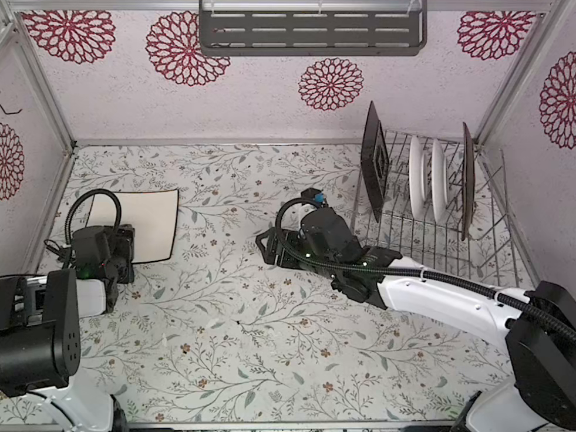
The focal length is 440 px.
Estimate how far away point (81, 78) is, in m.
1.11
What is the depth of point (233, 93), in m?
1.16
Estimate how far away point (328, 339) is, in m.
0.89
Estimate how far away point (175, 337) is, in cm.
89.4
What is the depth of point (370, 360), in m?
0.86
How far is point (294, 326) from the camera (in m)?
0.91
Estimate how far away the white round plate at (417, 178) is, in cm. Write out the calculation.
Edges: (417, 139), (417, 218)
True span ≈ 17.9 cm
Apparent span = 218 - 139 = 79 px
Distance = focal length · true span / apparent span = 440 · 17.9 / 79 = 99.7 cm
